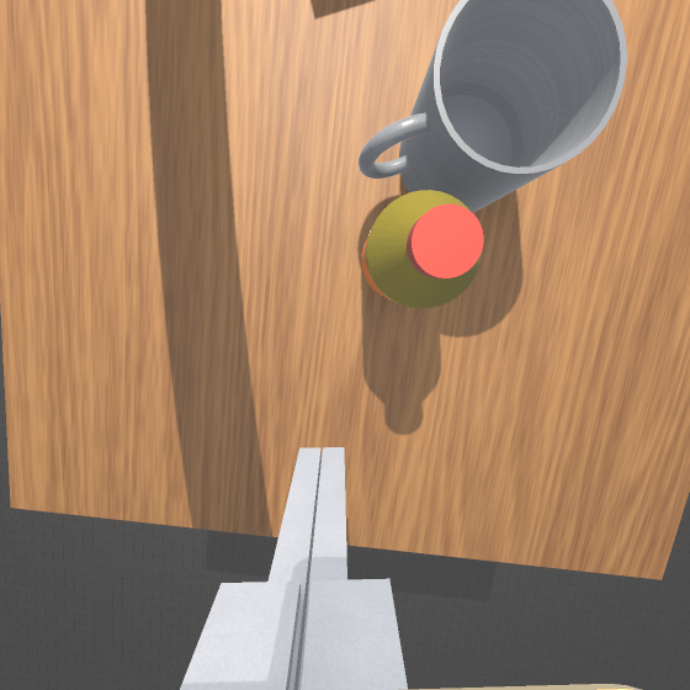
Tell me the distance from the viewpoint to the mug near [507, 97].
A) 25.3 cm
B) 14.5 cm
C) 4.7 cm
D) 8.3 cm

A)

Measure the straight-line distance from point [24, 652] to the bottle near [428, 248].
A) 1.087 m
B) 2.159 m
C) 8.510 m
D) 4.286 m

B)

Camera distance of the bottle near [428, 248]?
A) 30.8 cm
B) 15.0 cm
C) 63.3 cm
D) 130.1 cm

B)

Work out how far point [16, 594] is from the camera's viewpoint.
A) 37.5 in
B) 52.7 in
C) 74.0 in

B)

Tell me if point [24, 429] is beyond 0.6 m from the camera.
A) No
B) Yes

A)

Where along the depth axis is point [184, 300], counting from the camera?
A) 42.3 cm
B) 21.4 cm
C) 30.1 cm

C)

